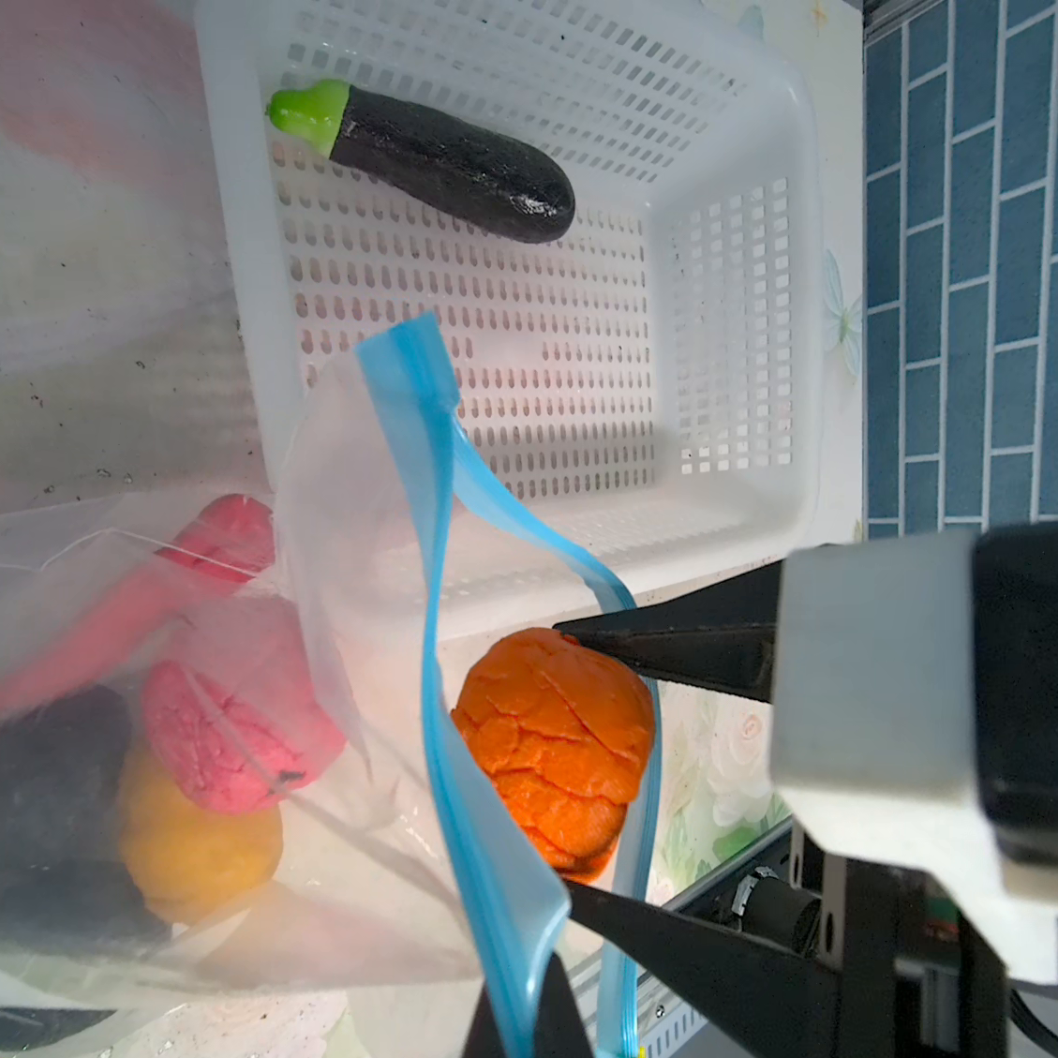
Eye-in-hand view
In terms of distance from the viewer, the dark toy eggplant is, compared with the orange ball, farther.
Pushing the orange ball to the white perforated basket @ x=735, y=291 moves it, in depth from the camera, farther
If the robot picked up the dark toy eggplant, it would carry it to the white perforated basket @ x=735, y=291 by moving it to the right in the frame.
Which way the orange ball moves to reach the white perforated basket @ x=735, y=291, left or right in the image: right.
